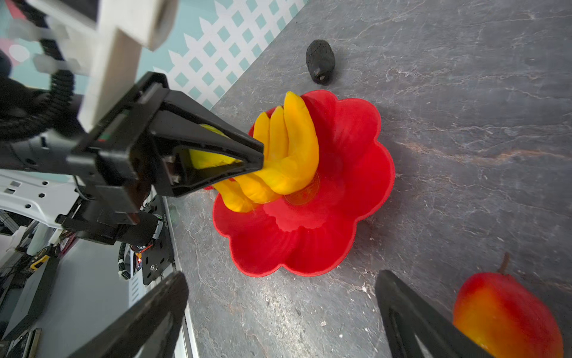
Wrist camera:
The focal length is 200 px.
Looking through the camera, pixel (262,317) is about 0.244m away.
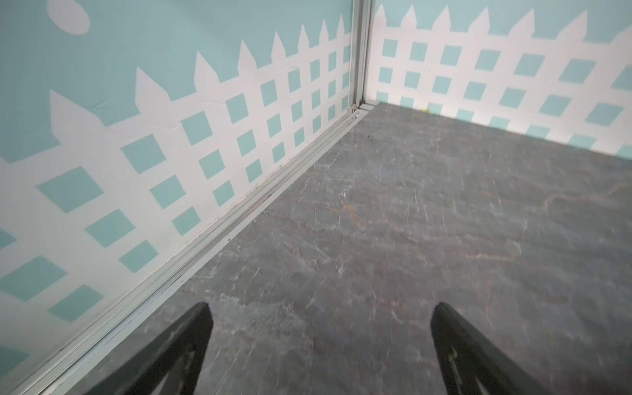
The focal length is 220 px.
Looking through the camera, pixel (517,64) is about 0.371m away.
